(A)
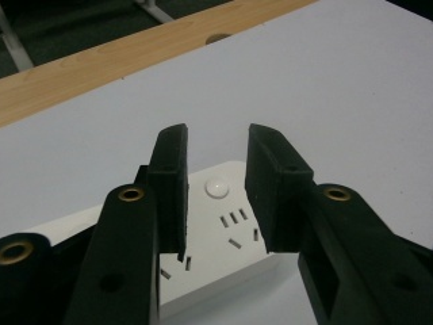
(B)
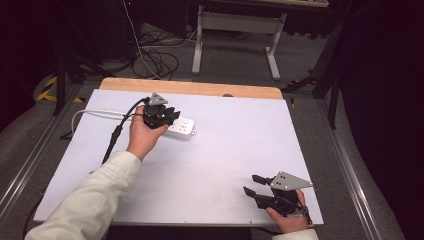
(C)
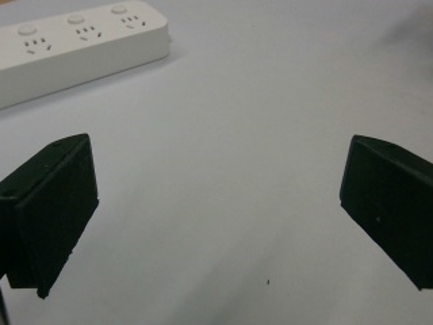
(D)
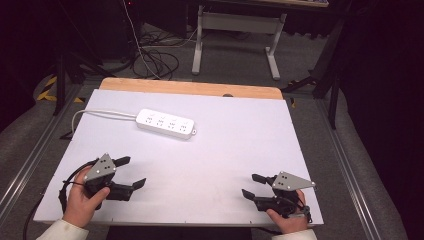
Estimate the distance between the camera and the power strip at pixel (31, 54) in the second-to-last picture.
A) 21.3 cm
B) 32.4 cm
A) 21.3 cm
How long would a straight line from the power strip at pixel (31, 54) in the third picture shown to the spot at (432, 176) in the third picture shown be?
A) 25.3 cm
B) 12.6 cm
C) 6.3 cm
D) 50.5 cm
A) 25.3 cm
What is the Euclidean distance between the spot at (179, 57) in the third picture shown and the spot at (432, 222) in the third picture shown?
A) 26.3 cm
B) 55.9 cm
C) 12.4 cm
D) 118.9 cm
A) 26.3 cm
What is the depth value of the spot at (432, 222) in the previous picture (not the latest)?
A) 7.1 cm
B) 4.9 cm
A) 7.1 cm
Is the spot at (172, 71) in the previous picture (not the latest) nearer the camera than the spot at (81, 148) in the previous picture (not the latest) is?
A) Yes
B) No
B) No
